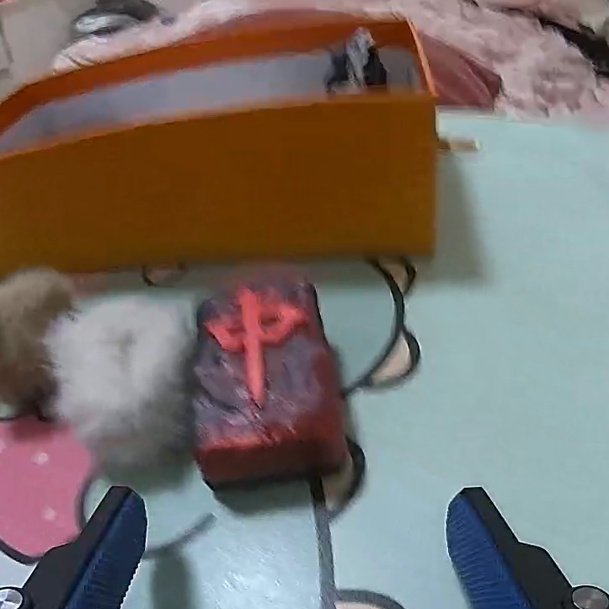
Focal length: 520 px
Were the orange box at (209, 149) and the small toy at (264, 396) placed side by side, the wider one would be the orange box.
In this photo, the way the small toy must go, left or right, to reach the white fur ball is left.
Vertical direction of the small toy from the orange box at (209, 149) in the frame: down
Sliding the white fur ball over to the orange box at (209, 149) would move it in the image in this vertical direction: up.
